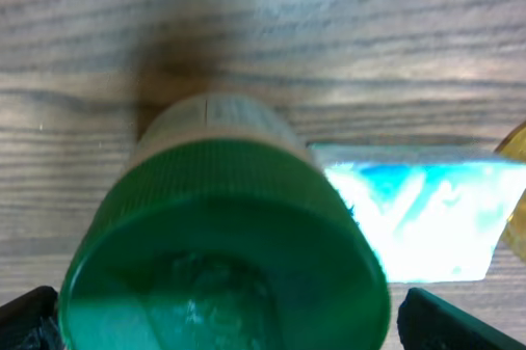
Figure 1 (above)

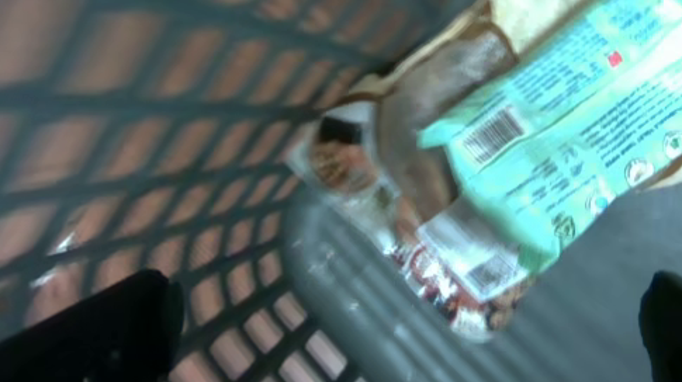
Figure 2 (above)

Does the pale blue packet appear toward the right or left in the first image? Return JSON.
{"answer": "right"}

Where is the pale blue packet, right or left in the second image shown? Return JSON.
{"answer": "right"}

